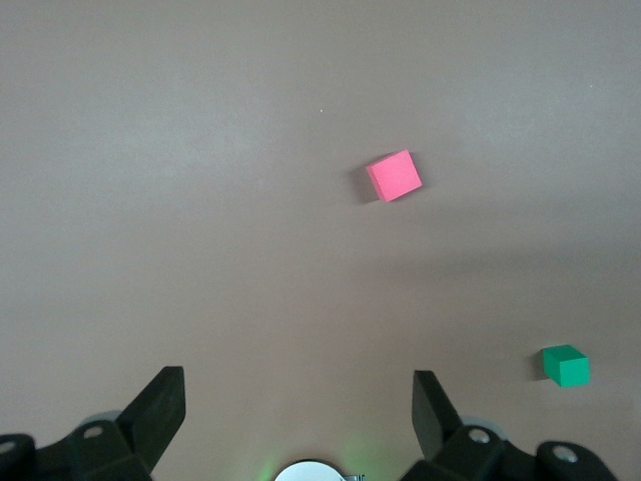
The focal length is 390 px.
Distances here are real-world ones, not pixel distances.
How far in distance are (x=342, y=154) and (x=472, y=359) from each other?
433 mm

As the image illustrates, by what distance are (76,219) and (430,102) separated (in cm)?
60.9

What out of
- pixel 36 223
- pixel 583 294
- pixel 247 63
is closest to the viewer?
pixel 247 63

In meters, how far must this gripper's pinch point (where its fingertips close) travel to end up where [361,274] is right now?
0.508

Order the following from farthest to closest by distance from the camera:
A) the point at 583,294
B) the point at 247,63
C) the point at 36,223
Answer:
1. the point at 583,294
2. the point at 36,223
3. the point at 247,63

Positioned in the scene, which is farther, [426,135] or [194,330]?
[194,330]

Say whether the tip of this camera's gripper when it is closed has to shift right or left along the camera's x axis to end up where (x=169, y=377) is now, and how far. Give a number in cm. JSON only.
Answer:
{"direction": "left", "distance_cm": 4.5}

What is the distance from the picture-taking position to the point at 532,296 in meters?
0.681

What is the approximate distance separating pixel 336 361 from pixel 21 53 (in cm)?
70.4

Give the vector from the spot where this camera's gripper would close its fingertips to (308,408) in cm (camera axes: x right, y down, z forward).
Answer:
(-1.7, 23.9, 54.9)

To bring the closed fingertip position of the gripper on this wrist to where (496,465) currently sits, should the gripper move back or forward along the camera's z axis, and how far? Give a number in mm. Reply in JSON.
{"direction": "back", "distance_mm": 69}

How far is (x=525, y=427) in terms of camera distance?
731mm

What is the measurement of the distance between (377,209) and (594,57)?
0.416 meters

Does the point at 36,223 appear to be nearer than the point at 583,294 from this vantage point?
Yes

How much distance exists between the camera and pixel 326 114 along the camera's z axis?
617 millimetres

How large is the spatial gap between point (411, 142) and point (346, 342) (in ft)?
1.176

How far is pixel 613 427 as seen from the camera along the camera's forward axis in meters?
0.735

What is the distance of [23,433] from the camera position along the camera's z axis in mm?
711

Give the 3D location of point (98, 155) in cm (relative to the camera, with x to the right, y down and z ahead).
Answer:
(-36.2, -14.3, 62.1)

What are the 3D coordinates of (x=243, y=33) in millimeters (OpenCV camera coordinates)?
(-122, -324, 592)

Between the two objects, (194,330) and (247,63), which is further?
(194,330)

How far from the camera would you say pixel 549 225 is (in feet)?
2.158

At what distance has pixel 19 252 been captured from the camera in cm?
64.7

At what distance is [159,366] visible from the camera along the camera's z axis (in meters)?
0.692

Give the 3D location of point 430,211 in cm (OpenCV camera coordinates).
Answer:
(17.8, -5.5, 64.9)

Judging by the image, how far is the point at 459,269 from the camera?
0.669m

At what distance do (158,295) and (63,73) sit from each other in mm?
378
